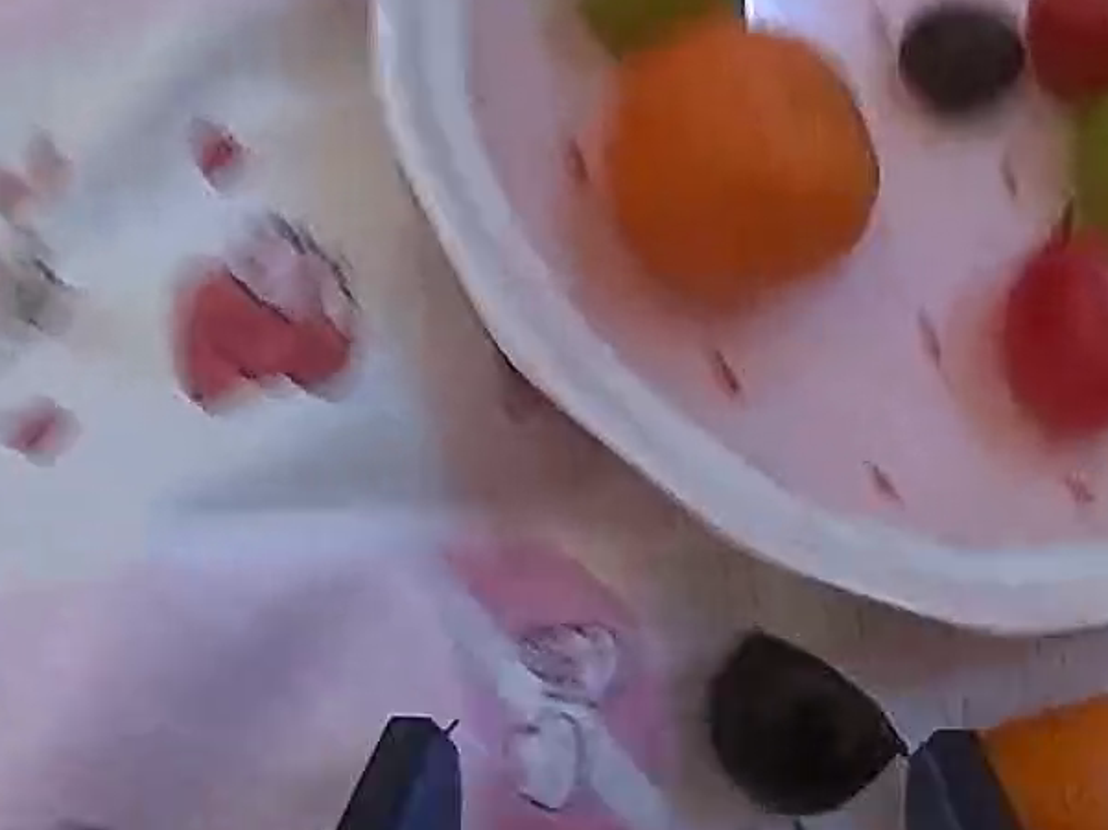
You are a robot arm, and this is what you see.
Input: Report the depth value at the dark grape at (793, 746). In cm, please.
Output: The camera is 14.7 centimeters from the dark grape at (793, 746).
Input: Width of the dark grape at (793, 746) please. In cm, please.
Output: I'd estimate 2.7 centimeters.
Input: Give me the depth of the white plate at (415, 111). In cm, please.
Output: Looks like 14.7 centimeters.
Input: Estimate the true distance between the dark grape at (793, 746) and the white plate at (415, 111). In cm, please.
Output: roughly 10.0 centimeters
